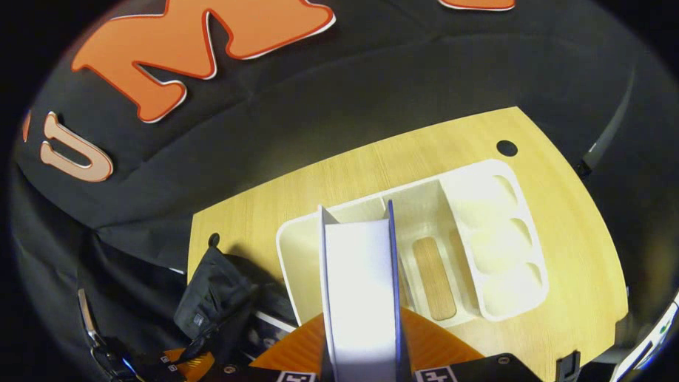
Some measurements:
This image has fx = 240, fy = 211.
The point at [308, 202] is at a depth of 22.4 inches.
The point at [387, 68] is at a depth of 13.6 inches.
The point at [252, 292] is at a depth of 16.2 inches.
The point at [335, 352] is at a depth of 3.5 inches.
The point at [225, 243] is at a depth of 24.0 inches.
